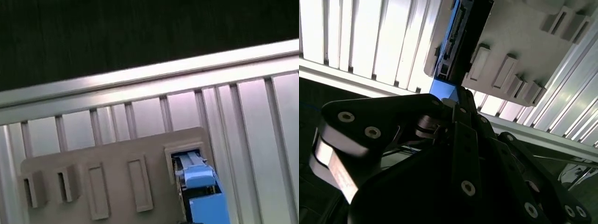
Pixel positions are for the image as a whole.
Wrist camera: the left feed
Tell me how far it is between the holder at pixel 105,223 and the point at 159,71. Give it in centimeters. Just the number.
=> 17.5
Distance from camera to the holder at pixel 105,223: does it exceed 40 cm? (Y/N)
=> N
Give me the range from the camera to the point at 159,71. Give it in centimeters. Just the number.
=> 32.3
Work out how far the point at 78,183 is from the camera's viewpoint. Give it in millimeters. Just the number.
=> 317
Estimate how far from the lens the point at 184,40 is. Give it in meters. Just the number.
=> 1.083
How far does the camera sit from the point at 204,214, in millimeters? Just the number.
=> 165
